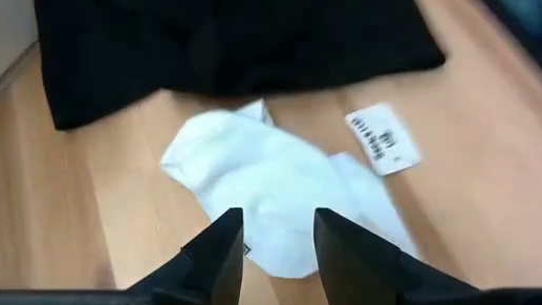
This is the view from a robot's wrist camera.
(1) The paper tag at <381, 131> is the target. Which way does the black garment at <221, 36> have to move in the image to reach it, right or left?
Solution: right
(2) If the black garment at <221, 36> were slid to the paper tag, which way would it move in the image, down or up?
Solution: down
